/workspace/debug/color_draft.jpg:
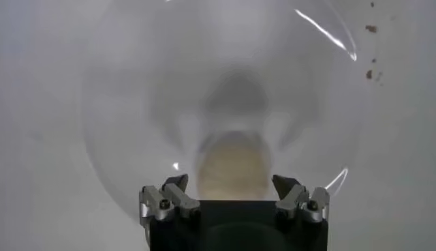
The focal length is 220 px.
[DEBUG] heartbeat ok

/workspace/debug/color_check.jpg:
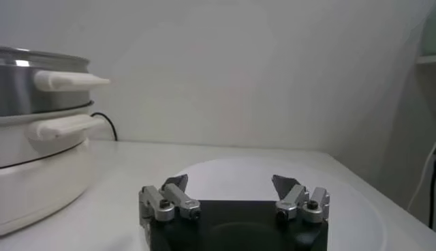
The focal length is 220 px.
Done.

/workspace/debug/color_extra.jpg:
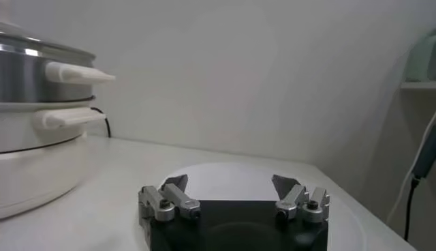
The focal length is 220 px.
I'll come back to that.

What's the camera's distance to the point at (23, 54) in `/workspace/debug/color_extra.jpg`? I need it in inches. 9.8 in
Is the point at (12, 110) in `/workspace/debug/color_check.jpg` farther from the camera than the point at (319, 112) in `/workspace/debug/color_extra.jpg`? no
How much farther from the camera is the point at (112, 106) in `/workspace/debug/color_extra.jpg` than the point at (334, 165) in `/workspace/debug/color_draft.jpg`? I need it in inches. 15.5 in
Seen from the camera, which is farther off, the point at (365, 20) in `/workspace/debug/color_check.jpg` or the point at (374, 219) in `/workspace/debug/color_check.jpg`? the point at (365, 20) in `/workspace/debug/color_check.jpg`
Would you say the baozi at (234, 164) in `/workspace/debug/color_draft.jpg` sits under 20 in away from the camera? yes
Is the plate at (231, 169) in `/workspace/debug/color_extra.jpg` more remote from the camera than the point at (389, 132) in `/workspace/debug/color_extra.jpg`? no
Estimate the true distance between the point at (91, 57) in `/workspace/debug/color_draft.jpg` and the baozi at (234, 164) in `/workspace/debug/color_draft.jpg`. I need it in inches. 8.0 in
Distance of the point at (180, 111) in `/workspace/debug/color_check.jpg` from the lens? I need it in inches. 25.9 in
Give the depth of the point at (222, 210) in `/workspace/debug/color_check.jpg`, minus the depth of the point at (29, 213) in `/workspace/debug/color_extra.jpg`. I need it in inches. -5.5 in
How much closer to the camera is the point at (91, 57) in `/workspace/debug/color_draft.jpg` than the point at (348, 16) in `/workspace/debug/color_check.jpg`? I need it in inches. 13.4 in
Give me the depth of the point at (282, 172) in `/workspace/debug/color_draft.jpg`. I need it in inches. 10.5 in
